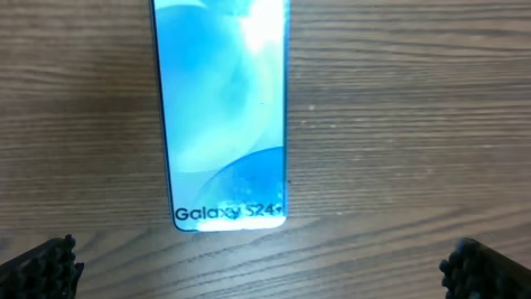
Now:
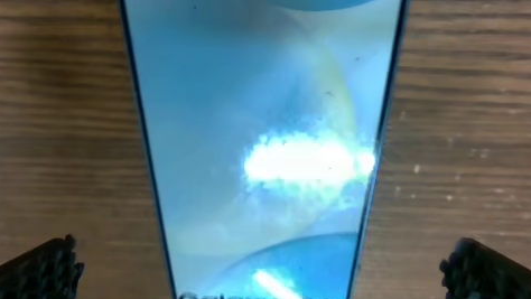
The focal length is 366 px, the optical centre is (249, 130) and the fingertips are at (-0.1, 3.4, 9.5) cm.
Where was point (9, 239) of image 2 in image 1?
[62, 178]
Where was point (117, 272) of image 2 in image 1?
[133, 200]
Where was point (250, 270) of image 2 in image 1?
[221, 183]
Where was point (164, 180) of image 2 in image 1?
[170, 117]
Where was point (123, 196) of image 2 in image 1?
[141, 137]
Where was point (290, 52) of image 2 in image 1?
[235, 41]
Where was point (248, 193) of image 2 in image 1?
[218, 121]
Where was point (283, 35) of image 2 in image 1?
[230, 30]
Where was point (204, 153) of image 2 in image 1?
[194, 97]
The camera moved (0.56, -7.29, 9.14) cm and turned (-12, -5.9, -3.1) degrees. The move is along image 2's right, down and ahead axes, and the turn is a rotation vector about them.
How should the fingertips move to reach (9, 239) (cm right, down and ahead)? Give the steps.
Same point in image 1: (62, 178)
Lens distortion: small
Without the rotation = (62, 178) rotated by (12, 5.9, 3.1) degrees = (108, 92)
Shift in y = 92 − 239 = -147 px
Pixels from centre = 92 − 130 = -38 px
Depth = (focal length × move down − pixels from centre × move ahead) / shift = (366 × (-7.29) − (-38) × 9.14) / (-147) = (-2668.14 − (-347.32)) / (-147) = -2320.82 / (-147) = 15.8 cm
Right of the camera = (x − centre x) × depth / focal length = (9 − 249) × 15.8 / 366 = -10.4 cm
Down from the camera = (y − centre y) × depth / focal length = (239 − 130) × 15.8 / 366 = 4.7 cm
Offset = (right, down, depth) − fingertips = (-10.4, 4.7, 15.8) − (-0.1, 3.4, 9.5) = (-10.3, 1.3, 6.3) cm
Would closing now pinch that exact spot? no
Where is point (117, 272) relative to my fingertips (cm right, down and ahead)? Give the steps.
Same point in image 1: (133, 200)
Lens distortion: small
Without the rotation = (133, 200) rotated by (12, 5.9, 3.1) degrees = (173, 117)
Shift in y = 117 − 272 = -155 px
Pixels from centre = 117 − 130 = -13 px
Depth = (focal length × move down − pixels from centre × move ahead) / shift = (366 × (-7.29) − (-13) × 9.14) / (-155) = (-2668.14 − (-118.82)) / (-155) = -2549.32 / (-155) = 16.4 cm
Right of the camera = (x − centre x) × depth / focal length = (117 − 249) × 16.4 / 366 = -5.9 cm
Down from the camera = (y − centre y) × depth / focal length = (272 − 130) × 16.4 / 366 = 6.4 cm
Offset = (right, down, depth) − fingertips = (-5.9, 6.4, 16.4) − (-0.1, 3.4, 9.5) = (-5.8, 3.0, 6.9) cm
Would closing now pinch that exact spot? no
